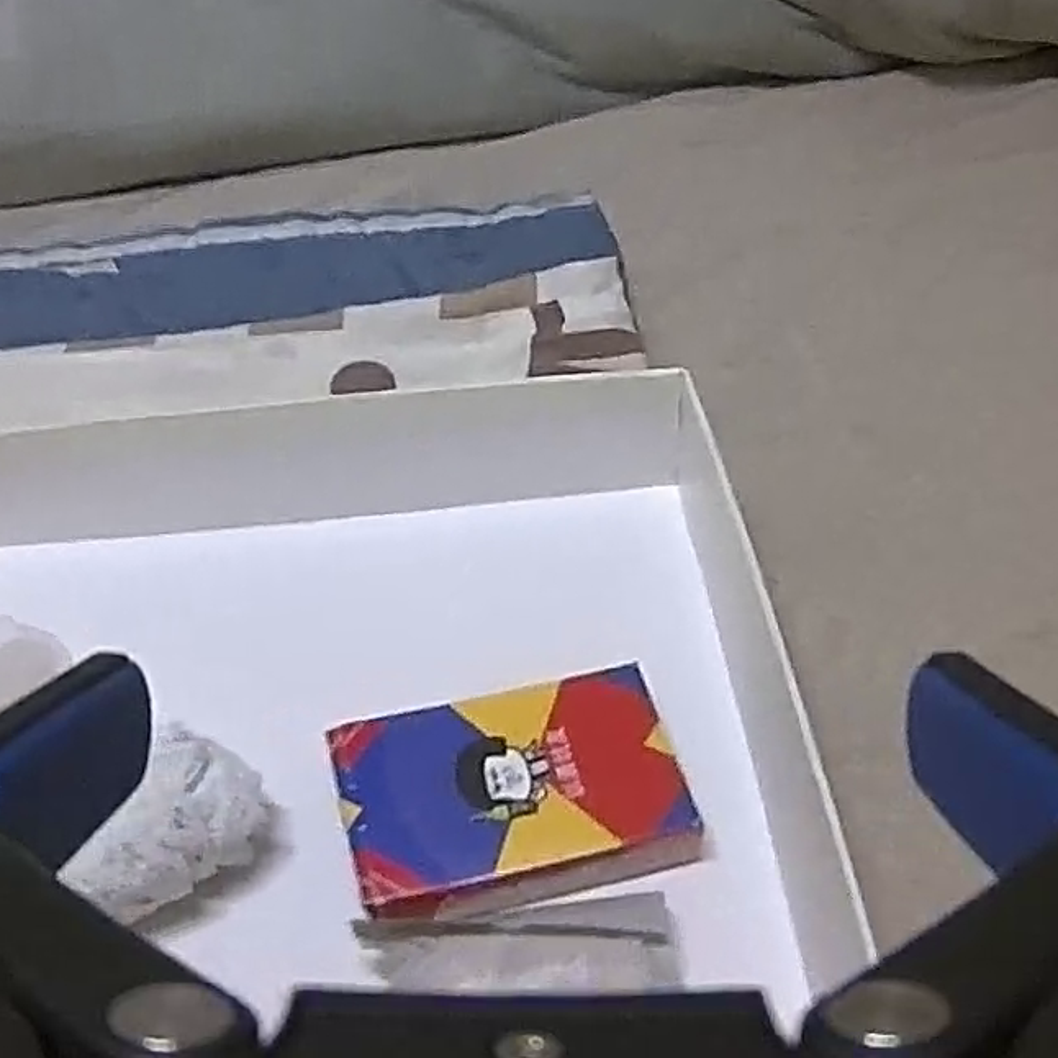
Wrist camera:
> What depth does the camera see the white box at pixel x=298, y=569 at?
A) 39.7 cm B) 28.2 cm
A) 39.7 cm
> What's the physical length of the colourful card pack at pixel x=534, y=790?
A) 3.3 cm B) 8.9 cm C) 2.0 cm D) 5.4 cm
B) 8.9 cm
> From the camera, how far is the colourful card pack at pixel x=534, y=790?
A) 135.2 cm B) 64.8 cm C) 31.0 cm
C) 31.0 cm
